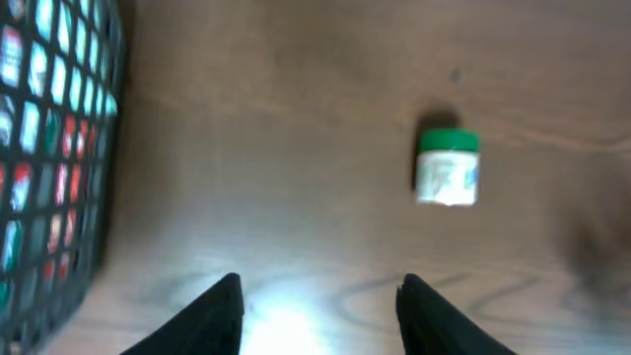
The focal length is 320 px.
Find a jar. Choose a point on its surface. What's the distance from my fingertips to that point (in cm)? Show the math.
Where the fingertips would meet: at (314, 291), depth ≈ 9.5 cm
Jar: at (448, 159), depth ≈ 34.9 cm
Ahead = object depth − fingertip depth = 34.9 − 9.5 = 25.4 cm
Right of the fingertips ≈ 14.3 cm
Down from the fingertips ≈ -5.4 cm
Straight-line distance = √(ahead² + right² + down²) = √(25.4² + 14.3² + (-5.4)²) = 29.6 cm
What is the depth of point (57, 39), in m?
0.206
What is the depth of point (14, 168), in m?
0.183
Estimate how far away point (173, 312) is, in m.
0.364
